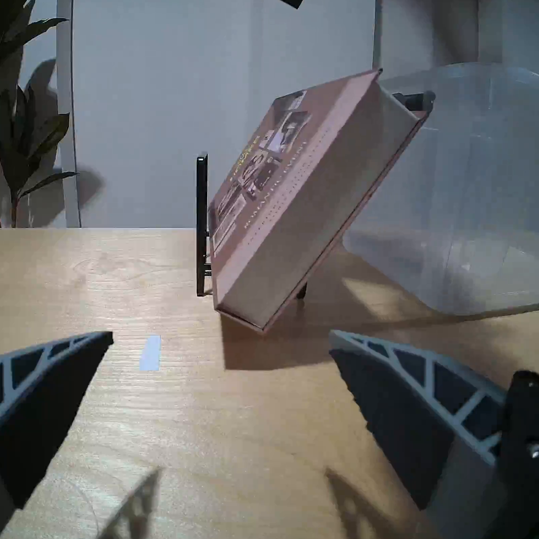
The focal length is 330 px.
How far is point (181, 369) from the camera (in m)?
0.23
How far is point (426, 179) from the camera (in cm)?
30.0
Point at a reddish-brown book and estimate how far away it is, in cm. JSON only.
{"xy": [290, 201], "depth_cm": 19.2}
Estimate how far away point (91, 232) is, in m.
0.53
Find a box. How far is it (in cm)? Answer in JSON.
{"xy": [501, 192], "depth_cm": 24.8}
